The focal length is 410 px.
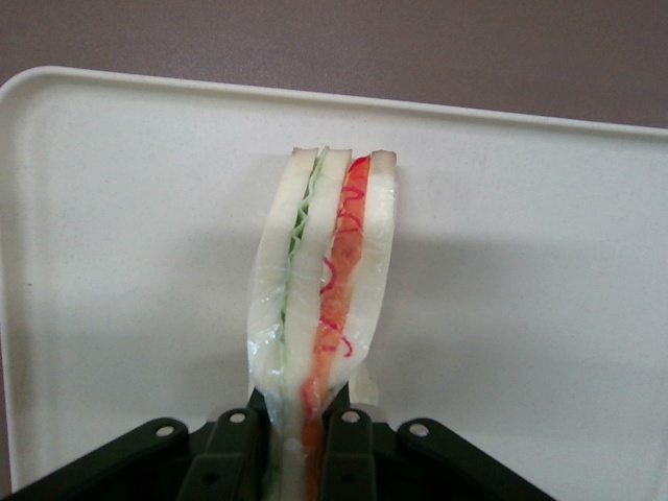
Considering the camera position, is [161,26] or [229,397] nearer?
[161,26]

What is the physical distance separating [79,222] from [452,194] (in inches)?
7.33

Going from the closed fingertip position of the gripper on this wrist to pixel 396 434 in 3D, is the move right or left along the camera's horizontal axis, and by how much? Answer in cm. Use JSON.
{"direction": "right", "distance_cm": 2.9}

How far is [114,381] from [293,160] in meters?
0.16

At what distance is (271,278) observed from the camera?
142 mm

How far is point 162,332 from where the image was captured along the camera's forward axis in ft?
0.70

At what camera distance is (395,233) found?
8.08 inches

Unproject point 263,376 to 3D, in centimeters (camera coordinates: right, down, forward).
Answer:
(-2.4, 3.9, 13.1)

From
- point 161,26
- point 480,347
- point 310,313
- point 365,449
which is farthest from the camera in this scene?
point 480,347

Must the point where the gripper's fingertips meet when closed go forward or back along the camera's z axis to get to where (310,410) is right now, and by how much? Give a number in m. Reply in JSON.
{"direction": "back", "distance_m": 0.039}

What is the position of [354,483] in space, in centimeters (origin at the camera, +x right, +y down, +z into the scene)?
(0.4, 4.8, 8.4)

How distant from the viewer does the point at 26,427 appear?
22.0cm

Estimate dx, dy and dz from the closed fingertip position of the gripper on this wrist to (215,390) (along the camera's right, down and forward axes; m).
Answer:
(-0.054, 0.021, 0.056)

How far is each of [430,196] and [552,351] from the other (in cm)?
11.0

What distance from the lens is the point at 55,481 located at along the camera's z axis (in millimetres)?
91

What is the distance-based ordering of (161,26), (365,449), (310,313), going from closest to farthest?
(365,449) < (310,313) < (161,26)

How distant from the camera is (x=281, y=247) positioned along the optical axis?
0.479ft

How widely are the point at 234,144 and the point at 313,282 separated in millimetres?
93

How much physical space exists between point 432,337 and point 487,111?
0.385ft

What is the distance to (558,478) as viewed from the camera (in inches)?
9.31

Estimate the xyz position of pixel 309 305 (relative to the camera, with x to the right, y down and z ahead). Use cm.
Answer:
(-0.9, 1.7, 13.6)

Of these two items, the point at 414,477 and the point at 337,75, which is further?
the point at 337,75

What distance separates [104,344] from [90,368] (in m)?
0.02

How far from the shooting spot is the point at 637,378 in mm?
225

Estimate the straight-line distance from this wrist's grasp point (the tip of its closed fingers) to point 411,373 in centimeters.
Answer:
7.9

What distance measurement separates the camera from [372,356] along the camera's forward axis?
0.22 meters
